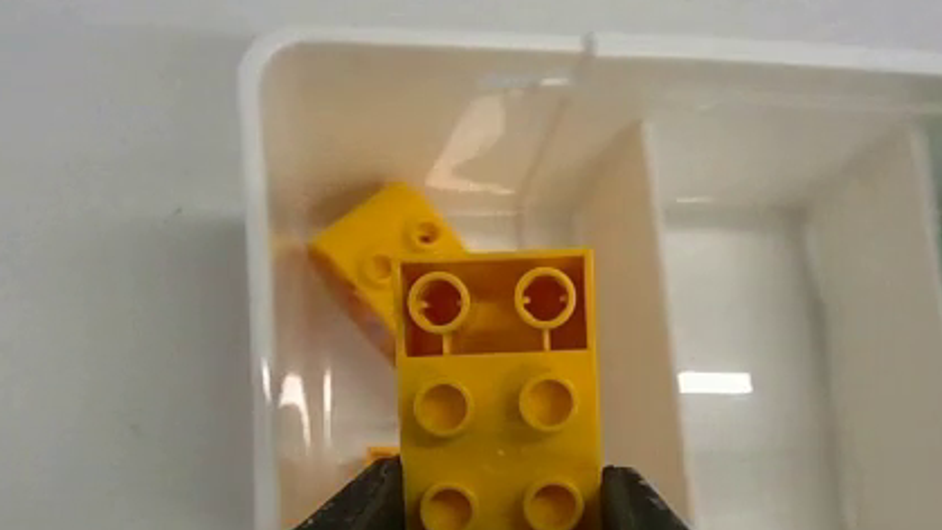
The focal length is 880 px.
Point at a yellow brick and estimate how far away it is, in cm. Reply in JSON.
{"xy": [500, 443], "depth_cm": 13.9}
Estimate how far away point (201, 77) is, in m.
0.280
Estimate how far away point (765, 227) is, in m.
0.316
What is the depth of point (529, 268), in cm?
14.2
